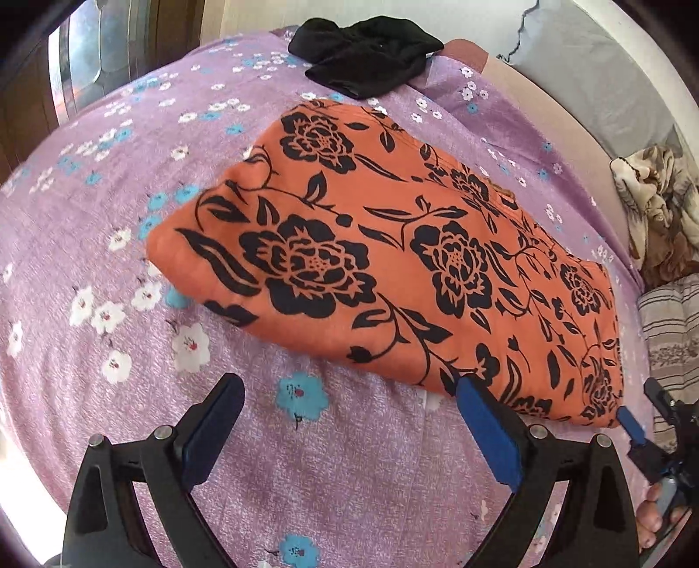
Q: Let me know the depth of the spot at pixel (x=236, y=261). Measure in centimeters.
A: Somewhere near 11.8 centimeters.
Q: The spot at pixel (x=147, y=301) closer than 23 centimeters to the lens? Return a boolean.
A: true
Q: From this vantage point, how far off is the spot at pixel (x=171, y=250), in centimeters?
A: It's 10.2 centimeters away.
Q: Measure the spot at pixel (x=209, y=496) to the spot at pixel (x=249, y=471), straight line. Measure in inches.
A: Roughly 1.1 inches in a straight line.
